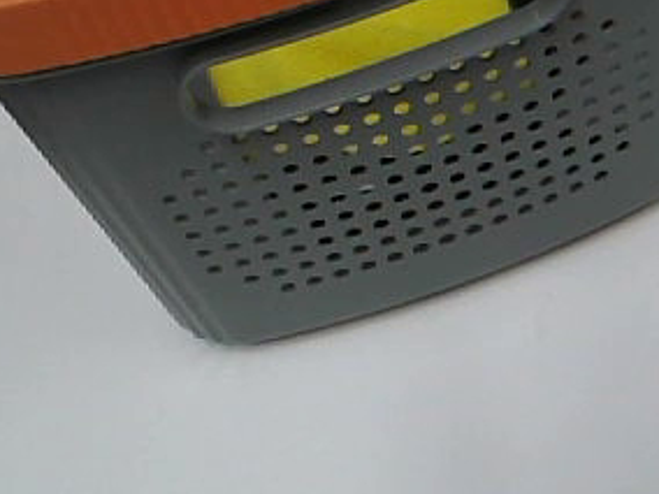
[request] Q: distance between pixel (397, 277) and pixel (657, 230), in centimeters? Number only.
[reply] 9.9
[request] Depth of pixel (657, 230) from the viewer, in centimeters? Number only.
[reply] 41.7
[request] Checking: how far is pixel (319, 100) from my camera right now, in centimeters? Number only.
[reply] 33.5
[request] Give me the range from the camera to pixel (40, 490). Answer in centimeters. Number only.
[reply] 44.5
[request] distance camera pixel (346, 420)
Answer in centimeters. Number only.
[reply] 41.7
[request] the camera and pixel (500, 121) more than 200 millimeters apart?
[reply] yes
